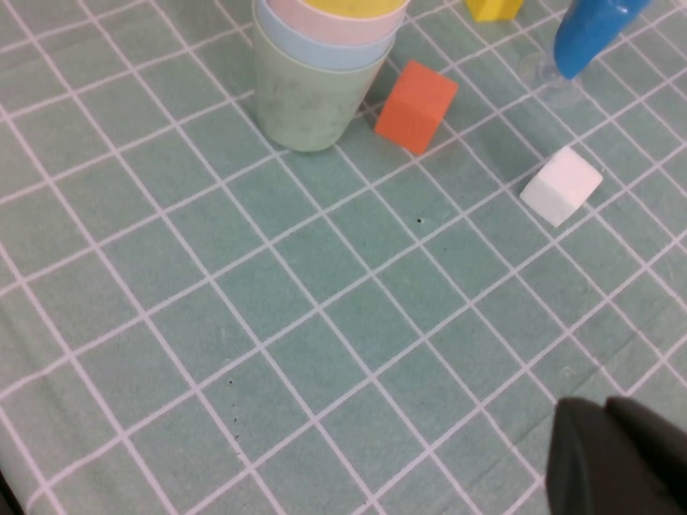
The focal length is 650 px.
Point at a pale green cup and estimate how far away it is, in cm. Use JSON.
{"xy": [308, 104], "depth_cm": 36.1}
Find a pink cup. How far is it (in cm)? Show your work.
Pixel: (325, 27)
Endpoints: (286, 23), (399, 23)
Apparent size = 399 - 286 = 113 px
Real size ≈ 5.7 cm
Depth = focal length × real size / apparent size = 650 × 5.7 / 113 = 32.8 cm
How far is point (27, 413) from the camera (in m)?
0.31
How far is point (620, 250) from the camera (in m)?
0.44
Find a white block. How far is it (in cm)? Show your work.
Pixel: (561, 187)
Endpoints: (542, 169), (581, 204)
Apparent size = √((581 - 542)² + (204 - 169)²) = 52 px
Real size ≈ 3.3 cm
Depth = focal length × real size / apparent size = 650 × 3.3 / 52 = 41.2 cm
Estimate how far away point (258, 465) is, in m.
0.33
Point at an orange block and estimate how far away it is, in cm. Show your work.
Pixel: (419, 102)
Endpoints: (396, 143), (434, 72)
Apparent size = √((434 - 396)² + (143 - 72)²) = 81 px
Real size ≈ 5.0 cm
Depth = focal length × real size / apparent size = 650 × 5.0 / 81 = 40.1 cm
